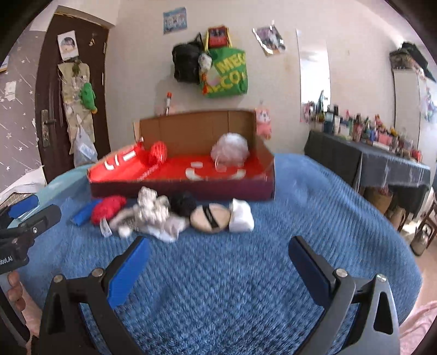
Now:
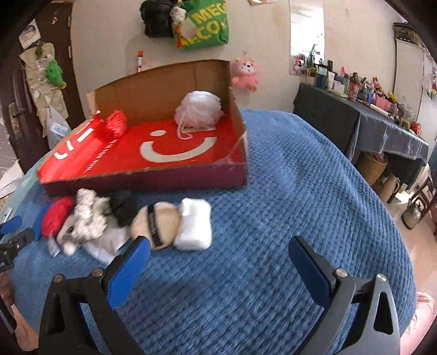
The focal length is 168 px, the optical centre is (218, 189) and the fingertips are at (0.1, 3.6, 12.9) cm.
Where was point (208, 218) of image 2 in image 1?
[250, 213]
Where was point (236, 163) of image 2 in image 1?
[268, 179]
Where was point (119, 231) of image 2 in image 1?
[179, 219]
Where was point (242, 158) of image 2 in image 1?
[273, 177]
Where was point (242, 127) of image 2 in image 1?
[271, 156]
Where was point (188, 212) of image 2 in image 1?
[236, 208]
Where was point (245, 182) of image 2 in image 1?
[273, 195]
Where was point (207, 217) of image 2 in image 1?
[249, 212]
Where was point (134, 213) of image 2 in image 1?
[192, 208]
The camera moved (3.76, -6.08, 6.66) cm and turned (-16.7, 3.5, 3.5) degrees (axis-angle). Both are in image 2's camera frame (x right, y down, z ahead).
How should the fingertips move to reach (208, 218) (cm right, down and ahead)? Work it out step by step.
In image 1: (250, 213)
Lens distortion: small
With the camera's turn undone = (250, 213) rotated by (16.7, -3.5, -3.5) degrees = (239, 162)
Parallax in y = 162 - 218 = -56 px
Pixels from centre = 162 - 189 = -27 px
Depth = (focal length * move down - pixels from centre * move ahead) / parallax = (168 * (-6.08) - (-27) * 6.66) / (-56) = (-1021.44 - (-179.82)) / (-56) = -841.62 / (-56) = 15.0 cm
Right of the camera = (x - centre x) * depth / focal length = (208 - 218) * 15.0 / 168 = -0.9 cm
Down from the camera = (y - centre y) * depth / focal length = (218 - 189) * 15.0 / 168 = 2.6 cm
From the fingertips = (right, down, depth) - fingertips = (-0.9, 2.6, 15.0) - (0.1, 3.6, 12.9) = (-1.0, -1.0, 2.1) cm
Between the fingers? no
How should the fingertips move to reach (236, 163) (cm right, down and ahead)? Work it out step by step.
In image 1: (268, 179)
Lens distortion: small
With the camera's turn undone = (268, 179) rotated by (16.7, -3.5, -3.5) degrees = (258, 125)
Parallax in y = 125 - 163 = -38 px
Pixels from centre = 125 - 189 = -64 px
Depth = (focal length * move down - pixels from centre * move ahead) / parallax = (168 * (-6.08) - (-64) * 6.66) / (-38) = (-1021.44 - (-426.24)) / (-38) = -595.2 / (-38) = 15.7 cm
Right of the camera = (x - centre x) * depth / focal length = (236 - 218) * 15.7 / 168 = 1.7 cm
Down from the camera = (y - centre y) * depth / focal length = (163 - 189) * 15.7 / 168 = -2.4 cm
From the fingertips = (right, down, depth) - fingertips = (1.7, -2.4, 15.7) - (0.1, 3.6, 12.9) = (1.6, -6.0, 2.8) cm
Between the fingers? no
